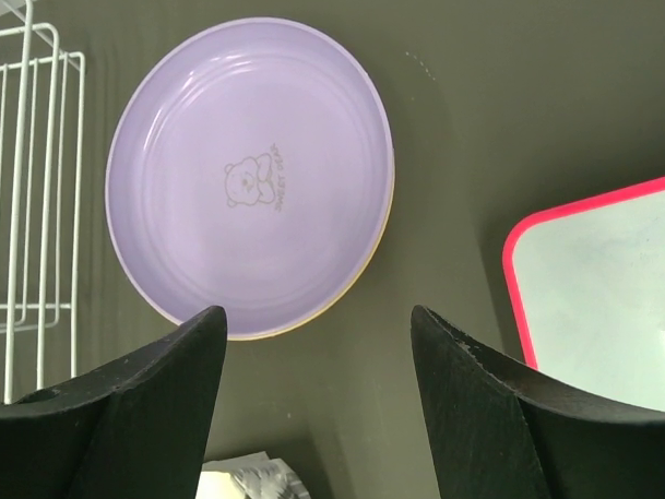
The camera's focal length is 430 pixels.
Operator: How far is the lilac plate seen at (247, 178) from me, looking through this camera, in mm? No need to be exact.
Robot: 298 millimetres
Operator: From this vantage point, how far off is the surface at (269, 224), in mm? No need to be exact.
Robot: 292 millimetres
Operator: distance from camera to the surface at (403, 435), in mm? No need to be exact.
Robot: 269 millimetres
Operator: Could you estimate how far the surface at (206, 373) is from the camera, in mm? No need to be exact.
Robot: 122 millimetres
Operator: depth of the surface at (165, 442)
(in mm) No need to be exact.
Robot: 90 millimetres
Operator: Distance between the lilac plate seen at (247, 178) and the surface at (33, 37) please
(in mm) No need to be exact.
Robot: 236 millimetres
Operator: The surface at (206, 373) from the surface at (15, 283), distance, in mm? No need to be exact.
Robot: 312 millimetres
